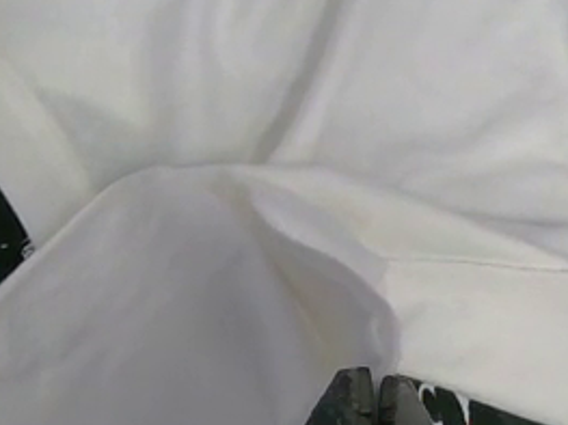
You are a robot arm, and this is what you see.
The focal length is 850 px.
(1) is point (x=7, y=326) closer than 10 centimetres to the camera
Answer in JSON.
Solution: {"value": false}
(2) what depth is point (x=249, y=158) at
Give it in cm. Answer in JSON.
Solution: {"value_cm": 32.4}
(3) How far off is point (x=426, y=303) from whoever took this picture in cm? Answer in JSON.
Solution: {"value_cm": 32.4}
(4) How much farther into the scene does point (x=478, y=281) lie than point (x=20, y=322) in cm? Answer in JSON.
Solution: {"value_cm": 5.1}
